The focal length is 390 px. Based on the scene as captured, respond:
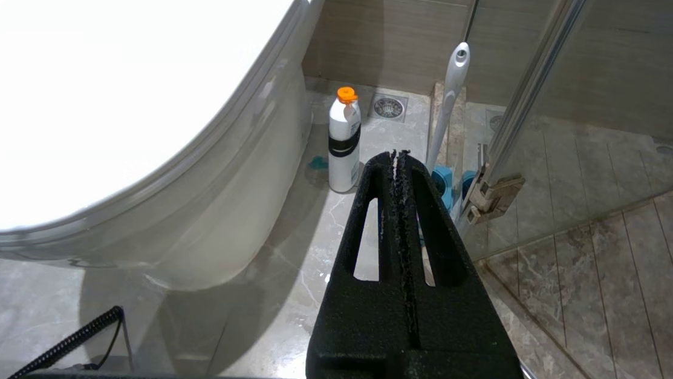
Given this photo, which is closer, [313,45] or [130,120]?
[130,120]

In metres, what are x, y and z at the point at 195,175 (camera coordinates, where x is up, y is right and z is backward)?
(0.015, -0.151, -0.426)

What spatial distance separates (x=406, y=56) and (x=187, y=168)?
28.28 inches

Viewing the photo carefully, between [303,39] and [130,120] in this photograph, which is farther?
[303,39]

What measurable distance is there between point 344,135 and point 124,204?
42.7 centimetres

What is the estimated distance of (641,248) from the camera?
29.83 inches

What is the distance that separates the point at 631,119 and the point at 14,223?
666 millimetres

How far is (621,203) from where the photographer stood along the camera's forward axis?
749 millimetres

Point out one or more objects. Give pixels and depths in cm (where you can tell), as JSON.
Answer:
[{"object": "orange cap", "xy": [346, 94], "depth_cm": 67.8}, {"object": "handle", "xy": [451, 100]}]

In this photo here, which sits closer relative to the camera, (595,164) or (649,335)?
(595,164)

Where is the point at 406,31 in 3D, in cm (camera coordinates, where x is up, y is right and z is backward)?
(37.7, 16.8, -91.6)

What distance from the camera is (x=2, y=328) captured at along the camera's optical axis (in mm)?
704

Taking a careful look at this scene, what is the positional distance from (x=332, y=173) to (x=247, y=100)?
14.70 inches

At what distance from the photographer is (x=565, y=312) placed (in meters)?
0.690

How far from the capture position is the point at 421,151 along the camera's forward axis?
3.062ft

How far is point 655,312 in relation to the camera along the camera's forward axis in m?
0.699

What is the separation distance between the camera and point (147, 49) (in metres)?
0.472

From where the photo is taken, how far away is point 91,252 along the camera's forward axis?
0.399m
